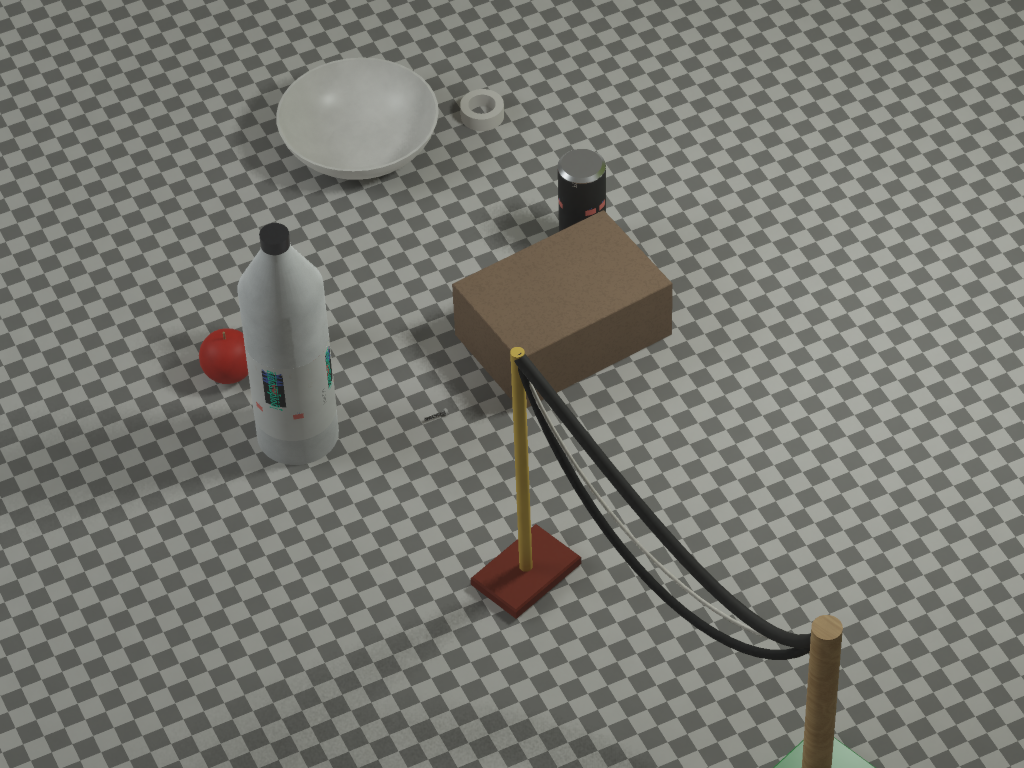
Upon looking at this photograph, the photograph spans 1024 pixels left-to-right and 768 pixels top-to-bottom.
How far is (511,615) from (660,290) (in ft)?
1.365

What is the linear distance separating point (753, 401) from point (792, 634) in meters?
0.521

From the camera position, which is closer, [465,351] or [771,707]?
[771,707]

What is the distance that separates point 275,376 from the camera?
132.94 inches

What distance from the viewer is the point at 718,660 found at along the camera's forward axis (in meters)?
3.300

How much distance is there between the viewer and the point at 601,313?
3.501 m

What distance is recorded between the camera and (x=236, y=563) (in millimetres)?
3398

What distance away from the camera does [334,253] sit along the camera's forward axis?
3686mm

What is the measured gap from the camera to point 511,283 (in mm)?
3534

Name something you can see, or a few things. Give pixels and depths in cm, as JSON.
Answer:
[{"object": "bottle", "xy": [288, 352], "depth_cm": 334.8}, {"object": "bowl", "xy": [357, 117], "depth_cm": 382.2}]

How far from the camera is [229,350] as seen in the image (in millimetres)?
3522

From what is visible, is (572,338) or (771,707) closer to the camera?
(771,707)

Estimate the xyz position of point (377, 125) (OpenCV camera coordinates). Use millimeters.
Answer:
(-157, -302, 3813)

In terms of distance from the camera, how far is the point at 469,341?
3.568 metres

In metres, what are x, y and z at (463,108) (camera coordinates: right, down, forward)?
(-0.056, -0.321, 3.806)

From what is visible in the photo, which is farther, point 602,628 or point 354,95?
point 354,95

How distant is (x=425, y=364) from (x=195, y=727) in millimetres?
527

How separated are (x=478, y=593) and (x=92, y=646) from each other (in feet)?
1.306
